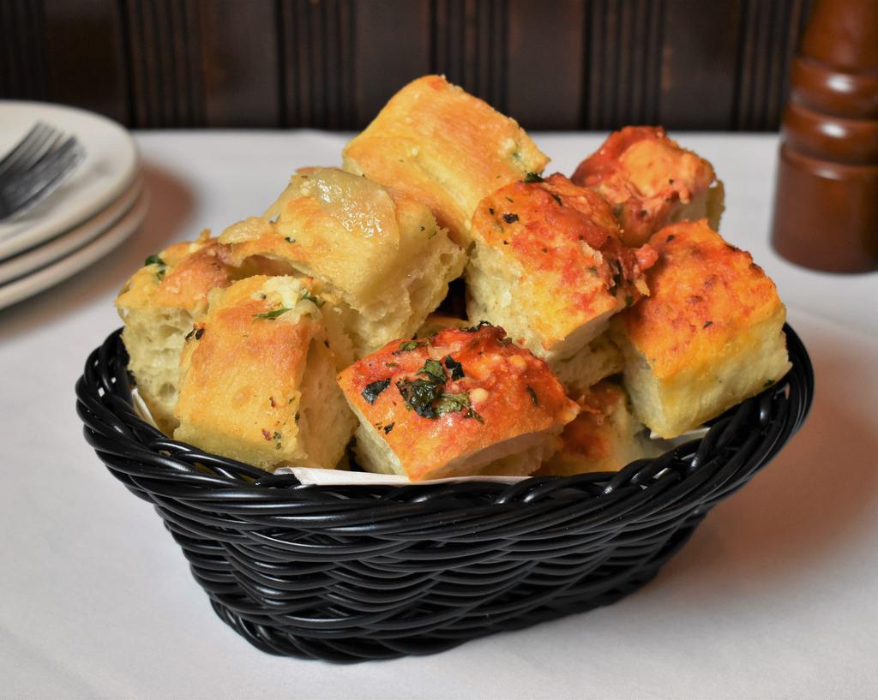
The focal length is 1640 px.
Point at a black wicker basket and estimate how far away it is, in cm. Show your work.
Pixel: (424, 531)
Edges: (177, 537), (798, 427)
Size in pixels = sqrt((798 - 177)**2 + (537 - 427)**2) = 631 px
Real size ~ 20.0 cm
Depth = focal length * real size / size in pixels = 1640 * 20.0 / 631 = 52.0 cm
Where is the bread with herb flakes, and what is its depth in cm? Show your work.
Pixel: (357, 250)
Edges: (268, 210), (446, 292)
Size in pixels = sqrt((446 - 268)**2 + (292 - 210)**2) = 196 px
Real size ~ 6.5 cm
Depth = focal length * real size / size in pixels = 1640 * 6.5 / 196 = 54.4 cm
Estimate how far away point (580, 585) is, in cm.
55.9
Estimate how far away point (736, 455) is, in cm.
52.5
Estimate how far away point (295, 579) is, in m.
0.527
